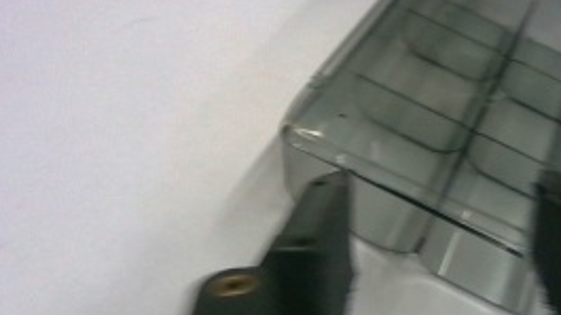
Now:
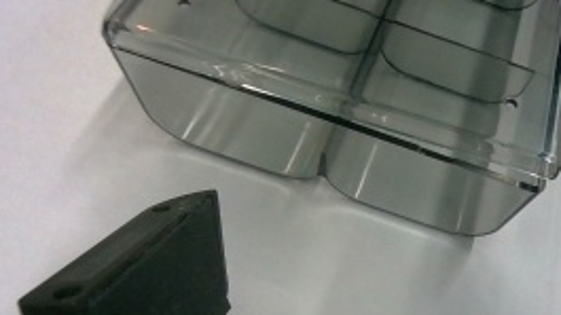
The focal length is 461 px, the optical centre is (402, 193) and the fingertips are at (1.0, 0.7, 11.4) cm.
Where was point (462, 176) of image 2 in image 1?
[523, 267]
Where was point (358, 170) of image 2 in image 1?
[442, 251]
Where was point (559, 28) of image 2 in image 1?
out of view
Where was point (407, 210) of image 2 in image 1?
[479, 289]
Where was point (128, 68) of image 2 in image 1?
[287, 157]
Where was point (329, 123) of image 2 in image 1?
[421, 210]
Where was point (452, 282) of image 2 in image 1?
out of view
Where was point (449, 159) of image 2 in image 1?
[514, 251]
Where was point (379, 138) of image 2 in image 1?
[460, 227]
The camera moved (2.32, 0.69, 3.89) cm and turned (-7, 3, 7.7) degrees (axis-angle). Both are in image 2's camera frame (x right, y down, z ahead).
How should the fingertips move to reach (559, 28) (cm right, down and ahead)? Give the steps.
In image 1: out of view, so can't triangulate
Depth ≈ 15.7 cm
Right of the camera = (x - centre x) * depth / focal length = (559 - 402) * 15.7 / 461 = 5.3 cm
Down from the camera = (y - centre y) * depth / focal length = (28 - 193) * 15.7 / 461 = -5.6 cm
From the fingertips = (right, down, depth) - fingertips = (5.3, -5.6, 15.7) - (1.0, 0.7, 11.4) = (4.3, -6.3, 4.3) cm
Would closing now pinch that exact spot? no
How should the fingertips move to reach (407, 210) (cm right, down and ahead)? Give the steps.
In image 1: (479, 289)
Lens distortion: small
Without the rotation = (479, 289) rotated by (7, -3, -7.7) degrees = (461, 222)
Disparity in x = 461 - 407 = 54 px
Pixels from centre = 461 - 402 = 59 px
Depth = (focal length * move right - pixels from centre * move ahead) / disparity = (461 * 2.32 - 59 * 3.89) / 54 = (1069.52 - 229.51) / 54 = 840.01 / 54 = 15.6 cm
Right of the camera = (x - centre x) * depth / focal length = (407 - 402) * 15.6 / 461 = 0.2 cm
Down from the camera = (y - centre y) * depth / focal length = (210 - 193) * 15.6 / 461 = 0.6 cm
From the fingertips = (right, down, depth) - fingertips = (0.2, 0.6, 15.6) - (1.0, 0.7, 11.4) = (-0.8, -0.1, 4.2) cm
Would closing now pinch that exact spot? no
